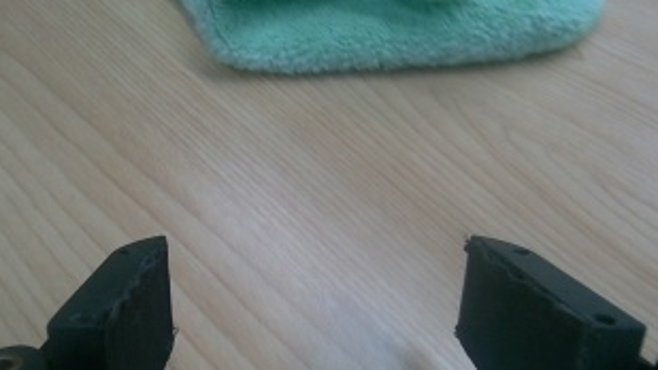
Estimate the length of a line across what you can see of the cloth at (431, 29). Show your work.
Actual size ~ 15.6 cm
Endpoints: (194, 29), (590, 29)
Apparent size = 590 - 194 = 396 px
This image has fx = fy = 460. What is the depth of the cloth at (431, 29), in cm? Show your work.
Depth = focal length * actual size / apparent size = 460 * 15.6 / 396 = 18.1 cm
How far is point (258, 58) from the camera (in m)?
0.19
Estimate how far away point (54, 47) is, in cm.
21.9
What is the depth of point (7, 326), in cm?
15.1
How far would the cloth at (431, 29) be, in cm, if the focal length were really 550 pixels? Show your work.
Depth = focal length * actual size / apparent size = 550 * 15.6 / 396 = 21.7 cm
